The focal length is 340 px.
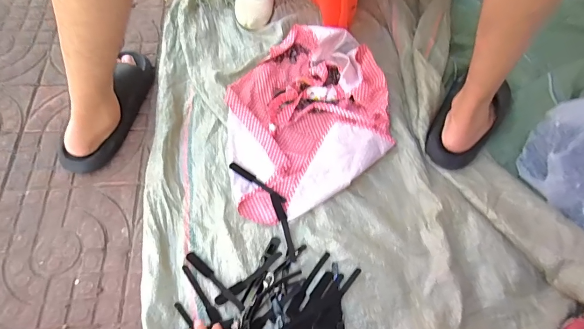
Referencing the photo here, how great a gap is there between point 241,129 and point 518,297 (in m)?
0.589

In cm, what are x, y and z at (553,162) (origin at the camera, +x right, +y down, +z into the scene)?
(48.8, -0.4, 64.2)

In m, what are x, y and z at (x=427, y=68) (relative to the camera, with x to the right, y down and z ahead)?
(0.293, -0.208, 0.746)

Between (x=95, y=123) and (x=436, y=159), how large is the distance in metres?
0.658

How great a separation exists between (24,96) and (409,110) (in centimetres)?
86.3

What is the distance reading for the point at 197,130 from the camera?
72.9cm

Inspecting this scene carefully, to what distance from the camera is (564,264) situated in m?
0.572

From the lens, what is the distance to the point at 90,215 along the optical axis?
2.117ft

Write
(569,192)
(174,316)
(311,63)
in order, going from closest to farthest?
(174,316)
(569,192)
(311,63)

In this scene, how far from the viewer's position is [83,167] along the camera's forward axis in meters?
0.675

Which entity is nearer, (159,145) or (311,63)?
(159,145)

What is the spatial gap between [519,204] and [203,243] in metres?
0.596

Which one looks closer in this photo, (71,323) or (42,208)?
(71,323)

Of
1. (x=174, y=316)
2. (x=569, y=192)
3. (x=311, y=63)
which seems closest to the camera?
(x=174, y=316)

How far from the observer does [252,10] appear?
860mm

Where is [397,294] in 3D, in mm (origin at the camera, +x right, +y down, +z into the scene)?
(182, 223, 594)

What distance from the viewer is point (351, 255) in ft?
2.024

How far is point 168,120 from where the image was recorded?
2.336ft

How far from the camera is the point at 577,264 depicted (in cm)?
55.6

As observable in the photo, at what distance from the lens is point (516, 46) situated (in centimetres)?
51.4

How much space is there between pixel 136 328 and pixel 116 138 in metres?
0.367

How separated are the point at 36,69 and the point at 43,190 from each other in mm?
325

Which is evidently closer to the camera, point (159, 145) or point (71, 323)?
point (71, 323)
